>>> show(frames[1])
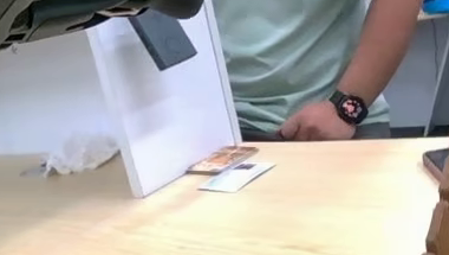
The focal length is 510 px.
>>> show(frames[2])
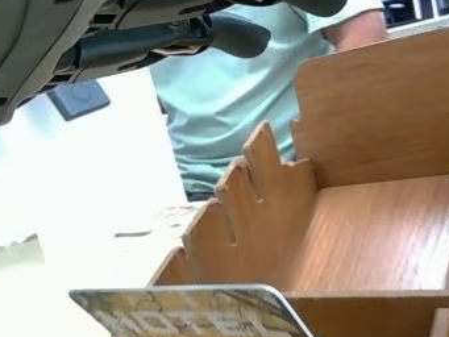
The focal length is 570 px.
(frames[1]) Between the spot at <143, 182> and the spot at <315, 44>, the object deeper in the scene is the spot at <315, 44>.
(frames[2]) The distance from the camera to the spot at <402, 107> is 23.2 centimetres.
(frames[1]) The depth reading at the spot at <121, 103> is 56.1 centimetres.
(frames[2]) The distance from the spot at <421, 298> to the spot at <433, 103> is 12.7 centimetres.
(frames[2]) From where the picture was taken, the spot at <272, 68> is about 94.1 centimetres away.
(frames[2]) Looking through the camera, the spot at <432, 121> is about 22.7 centimetres away.
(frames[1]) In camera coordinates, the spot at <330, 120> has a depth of 83.9 centimetres.
